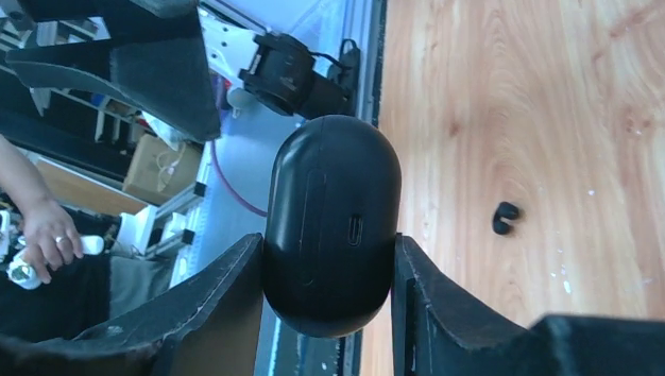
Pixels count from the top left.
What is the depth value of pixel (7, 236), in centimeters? 87.2 cm
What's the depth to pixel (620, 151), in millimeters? 319 mm
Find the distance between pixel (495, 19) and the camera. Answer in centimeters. 47.0 cm
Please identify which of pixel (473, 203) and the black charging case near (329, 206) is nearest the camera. The black charging case near (329, 206)
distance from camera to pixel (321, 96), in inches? 23.8 in
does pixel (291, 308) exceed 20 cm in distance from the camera No
